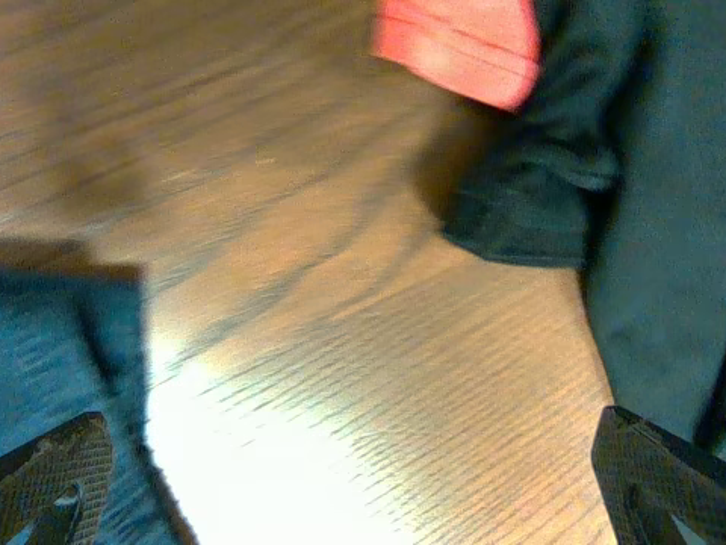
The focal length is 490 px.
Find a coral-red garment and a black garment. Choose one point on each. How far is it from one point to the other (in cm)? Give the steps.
Coral-red garment: at (465, 43), depth ≈ 16.3 cm
Black garment: at (660, 164), depth ≈ 18.0 cm
Gap across the image ≈ 8.5 cm
Depth gap = 18.0 - 16.3 = 1.7 cm
Total distance = sqrt(gap across the image^2 + depth gap^2) = sqrt(8.5^2 + 1.7^2) = 8.7 cm
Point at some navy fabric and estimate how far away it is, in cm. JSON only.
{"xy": [5, 348], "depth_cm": 14.1}
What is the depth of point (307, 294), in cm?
17.4
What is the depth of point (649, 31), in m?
0.17
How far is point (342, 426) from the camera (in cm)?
18.8
